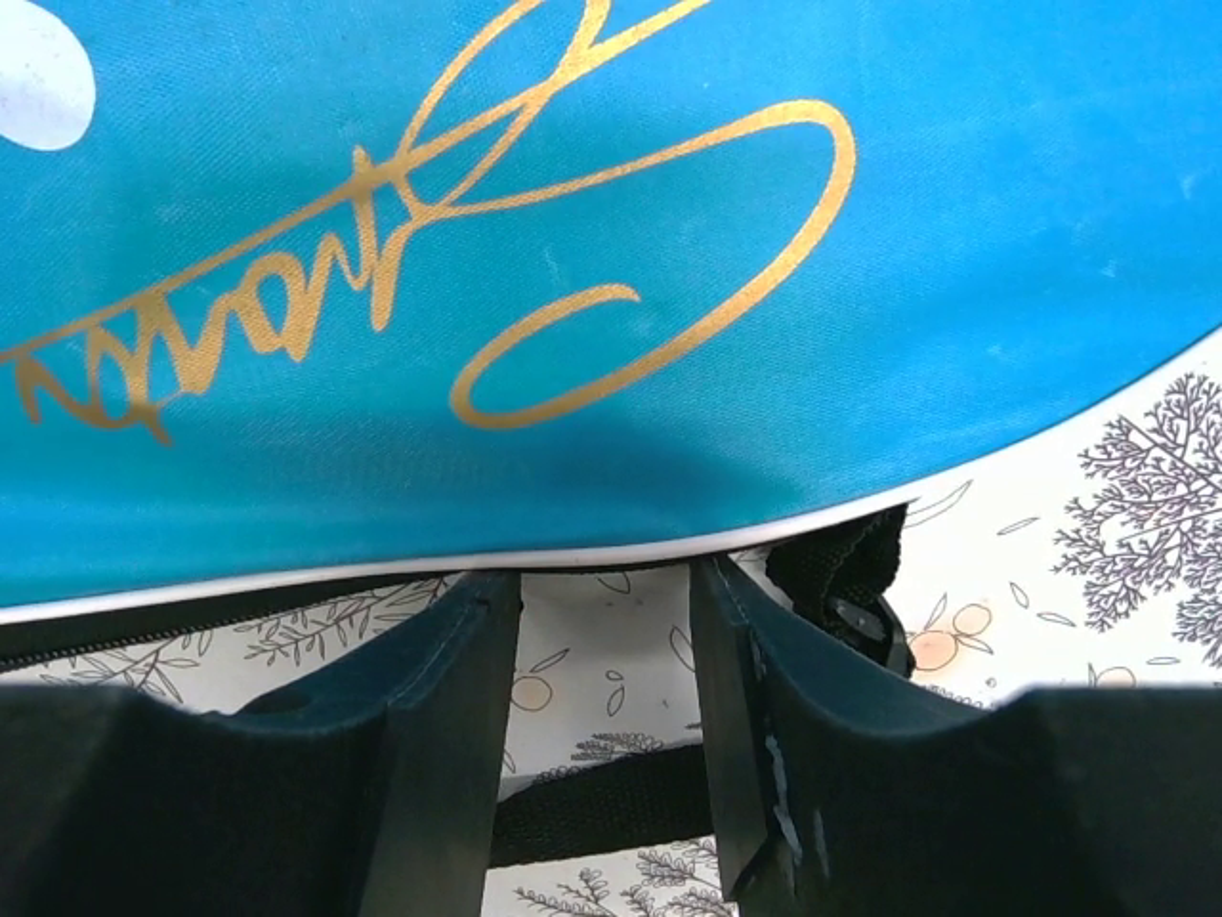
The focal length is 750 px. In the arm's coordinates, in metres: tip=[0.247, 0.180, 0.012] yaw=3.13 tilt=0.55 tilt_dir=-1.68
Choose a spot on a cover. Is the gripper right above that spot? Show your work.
Cover: at (611, 306)
Where the gripper would land: (604, 563)
Offset right in the image ≈ 0.000 m
Offset up in the image ≈ 0.053 m
Image right, in the arm's axes = (cos(yaw), sin(yaw)) = (cos(3.13), sin(3.13)) = (-1.000, 0.012)
Image up, in the arm's axes = (-sin(yaw), cos(yaw)) = (-0.012, -1.000)
Move = offset right × image right + offset up × image up = 0.000 × (-1.000, 0.012) + 0.053 × (-0.012, -1.000) = (-0.001, -0.053) m
Goal = tip + move = (0.247, 0.180) + (-0.001, -0.053) = (0.246, 0.127) m
Length of the move = √((-0.001)² + (-0.053)²) = 0.053 m
Lined up (within 0.02 m)? 0.053 ≥ 0.02, so no
